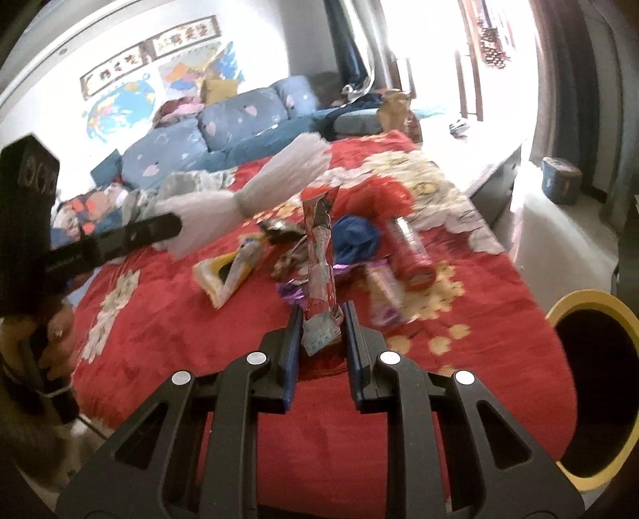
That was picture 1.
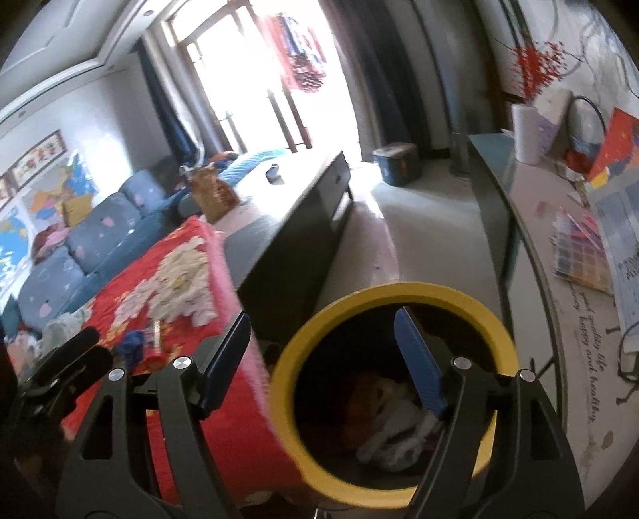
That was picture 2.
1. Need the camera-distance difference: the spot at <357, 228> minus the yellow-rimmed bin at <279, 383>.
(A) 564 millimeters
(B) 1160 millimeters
B
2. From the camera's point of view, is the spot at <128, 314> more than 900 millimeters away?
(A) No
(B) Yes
A
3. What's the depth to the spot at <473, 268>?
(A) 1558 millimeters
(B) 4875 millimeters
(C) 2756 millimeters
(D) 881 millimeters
D
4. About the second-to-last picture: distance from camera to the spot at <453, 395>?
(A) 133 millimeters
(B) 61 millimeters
B
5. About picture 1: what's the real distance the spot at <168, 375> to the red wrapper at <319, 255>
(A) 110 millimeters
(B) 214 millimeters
B
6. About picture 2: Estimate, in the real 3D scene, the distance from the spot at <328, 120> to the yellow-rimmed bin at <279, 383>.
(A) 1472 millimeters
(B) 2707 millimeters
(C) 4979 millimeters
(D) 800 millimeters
B
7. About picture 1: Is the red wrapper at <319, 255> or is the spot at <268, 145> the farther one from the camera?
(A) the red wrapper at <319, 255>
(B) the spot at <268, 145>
B
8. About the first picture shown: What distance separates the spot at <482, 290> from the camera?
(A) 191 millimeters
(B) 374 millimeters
A
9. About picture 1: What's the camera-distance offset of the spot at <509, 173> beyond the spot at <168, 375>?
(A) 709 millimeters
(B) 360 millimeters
A
